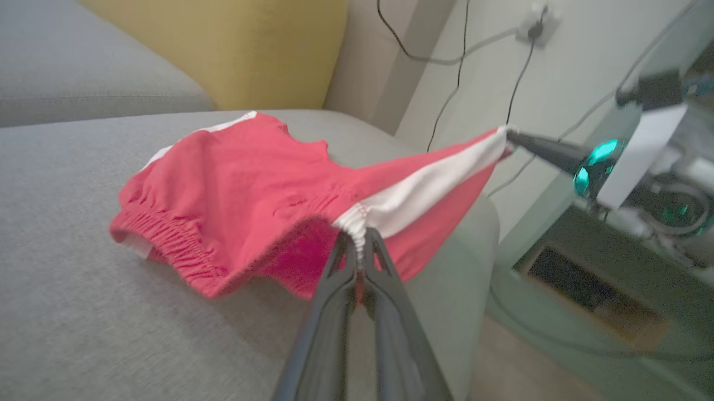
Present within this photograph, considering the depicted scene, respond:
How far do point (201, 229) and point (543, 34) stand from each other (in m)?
0.963

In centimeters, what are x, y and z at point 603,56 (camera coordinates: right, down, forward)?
(65.7, -36.0, 68.5)

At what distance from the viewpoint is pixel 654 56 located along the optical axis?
2.058 ft

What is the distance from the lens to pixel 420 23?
72.1 centimetres

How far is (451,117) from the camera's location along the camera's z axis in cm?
91.5

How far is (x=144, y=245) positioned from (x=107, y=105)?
0.434 m

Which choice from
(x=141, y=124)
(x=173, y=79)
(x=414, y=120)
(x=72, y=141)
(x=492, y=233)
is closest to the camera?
(x=72, y=141)

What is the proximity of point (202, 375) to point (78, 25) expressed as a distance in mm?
853

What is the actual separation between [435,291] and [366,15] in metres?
0.720

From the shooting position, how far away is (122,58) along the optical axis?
0.534 meters

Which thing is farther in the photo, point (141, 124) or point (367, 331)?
point (141, 124)

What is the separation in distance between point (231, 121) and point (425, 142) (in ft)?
2.393

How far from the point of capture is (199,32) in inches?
24.32

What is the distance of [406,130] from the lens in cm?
99.6

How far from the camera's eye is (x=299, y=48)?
2.120 feet

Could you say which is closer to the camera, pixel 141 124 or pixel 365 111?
pixel 141 124

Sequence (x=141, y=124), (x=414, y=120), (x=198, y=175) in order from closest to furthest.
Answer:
(x=198, y=175) → (x=141, y=124) → (x=414, y=120)

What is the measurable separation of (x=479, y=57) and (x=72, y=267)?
0.983m

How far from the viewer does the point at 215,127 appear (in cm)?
35.3

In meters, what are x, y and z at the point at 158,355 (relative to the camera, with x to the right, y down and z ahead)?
(-0.106, 0.088, 0.143)

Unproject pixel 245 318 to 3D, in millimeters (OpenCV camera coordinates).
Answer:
(-71, 83, 177)

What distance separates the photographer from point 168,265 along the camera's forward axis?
0.183 meters

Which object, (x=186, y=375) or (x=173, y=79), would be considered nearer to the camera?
(x=186, y=375)
